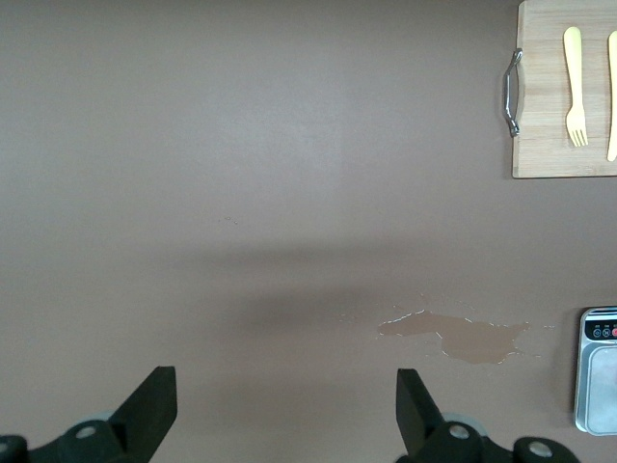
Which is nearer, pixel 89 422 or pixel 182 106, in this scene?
pixel 89 422

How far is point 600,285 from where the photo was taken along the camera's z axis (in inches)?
22.58

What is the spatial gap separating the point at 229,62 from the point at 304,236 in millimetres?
262

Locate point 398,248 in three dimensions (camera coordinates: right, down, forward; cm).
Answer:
(12.9, 1.9, 55.4)

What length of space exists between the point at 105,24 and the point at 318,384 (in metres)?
0.594

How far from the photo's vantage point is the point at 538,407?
0.599m

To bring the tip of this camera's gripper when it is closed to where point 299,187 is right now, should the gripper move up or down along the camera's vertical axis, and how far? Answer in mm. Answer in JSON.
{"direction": "up", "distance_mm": 131}

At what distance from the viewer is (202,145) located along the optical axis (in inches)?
20.58

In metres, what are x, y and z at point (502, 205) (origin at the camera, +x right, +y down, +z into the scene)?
(0.283, -0.044, 0.550)

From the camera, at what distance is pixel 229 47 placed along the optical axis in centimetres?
50.5

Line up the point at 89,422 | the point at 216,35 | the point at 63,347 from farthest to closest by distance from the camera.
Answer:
the point at 63,347
the point at 216,35
the point at 89,422

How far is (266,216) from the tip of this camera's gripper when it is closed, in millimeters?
390

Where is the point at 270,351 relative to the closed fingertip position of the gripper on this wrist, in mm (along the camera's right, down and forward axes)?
(-52, 115, 405)

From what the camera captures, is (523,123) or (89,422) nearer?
(89,422)

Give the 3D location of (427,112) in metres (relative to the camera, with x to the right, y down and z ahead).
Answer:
(0.164, -0.175, 0.527)

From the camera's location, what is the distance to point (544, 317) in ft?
1.896

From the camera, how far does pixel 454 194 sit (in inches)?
21.46

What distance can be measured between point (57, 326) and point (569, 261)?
780mm

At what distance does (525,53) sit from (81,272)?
70.7cm

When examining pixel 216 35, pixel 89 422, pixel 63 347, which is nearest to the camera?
pixel 89 422

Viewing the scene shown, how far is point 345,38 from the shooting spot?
50.9cm

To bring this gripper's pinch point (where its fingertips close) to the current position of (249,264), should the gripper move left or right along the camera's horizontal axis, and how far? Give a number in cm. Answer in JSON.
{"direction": "left", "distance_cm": 8.1}

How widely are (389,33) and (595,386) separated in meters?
0.602

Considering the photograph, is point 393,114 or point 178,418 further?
point 178,418

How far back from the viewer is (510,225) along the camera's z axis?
1.820 ft

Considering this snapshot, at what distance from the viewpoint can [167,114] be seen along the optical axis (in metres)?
0.515

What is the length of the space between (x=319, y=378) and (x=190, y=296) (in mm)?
234
